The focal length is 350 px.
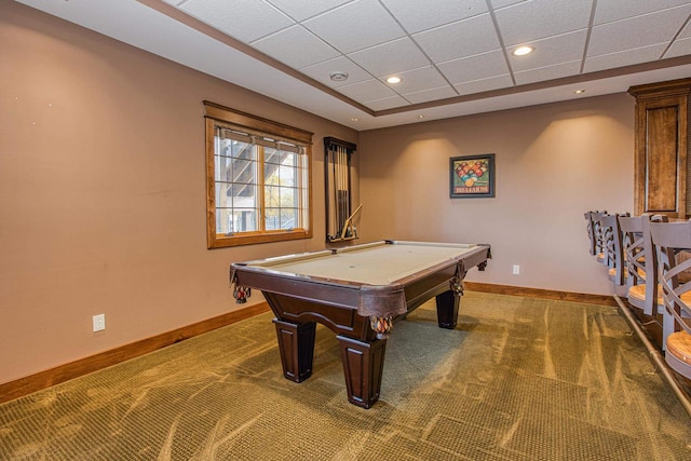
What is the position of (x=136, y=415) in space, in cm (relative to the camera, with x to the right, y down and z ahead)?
(-118, 104, 197)

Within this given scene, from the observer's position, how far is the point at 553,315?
3.73 metres

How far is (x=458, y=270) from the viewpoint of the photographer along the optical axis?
2531mm

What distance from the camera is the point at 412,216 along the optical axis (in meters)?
5.39

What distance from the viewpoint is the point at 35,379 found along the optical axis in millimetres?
2275

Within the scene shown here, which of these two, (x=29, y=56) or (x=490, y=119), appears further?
(x=490, y=119)

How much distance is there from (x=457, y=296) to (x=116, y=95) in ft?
10.9

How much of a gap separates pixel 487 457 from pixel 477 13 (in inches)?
108

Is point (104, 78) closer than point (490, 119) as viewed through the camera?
Yes

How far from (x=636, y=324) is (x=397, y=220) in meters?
3.13

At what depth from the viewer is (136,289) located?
2842 millimetres

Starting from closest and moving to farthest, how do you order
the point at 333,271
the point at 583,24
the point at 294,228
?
the point at 333,271
the point at 583,24
the point at 294,228

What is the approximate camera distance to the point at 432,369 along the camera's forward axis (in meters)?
2.50

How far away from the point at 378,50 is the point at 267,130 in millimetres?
1602

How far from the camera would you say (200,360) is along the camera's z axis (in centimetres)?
271

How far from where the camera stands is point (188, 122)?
10.6 feet

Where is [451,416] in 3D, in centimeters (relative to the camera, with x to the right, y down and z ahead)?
(59, 103, 193)

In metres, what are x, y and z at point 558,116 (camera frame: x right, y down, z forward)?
(2.64, -1.42, 4.32)

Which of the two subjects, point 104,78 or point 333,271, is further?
point 104,78

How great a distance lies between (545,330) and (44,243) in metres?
4.09

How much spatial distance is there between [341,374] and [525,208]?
3.46m

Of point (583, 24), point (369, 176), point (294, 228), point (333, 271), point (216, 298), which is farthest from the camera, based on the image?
point (369, 176)

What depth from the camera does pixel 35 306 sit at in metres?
2.30
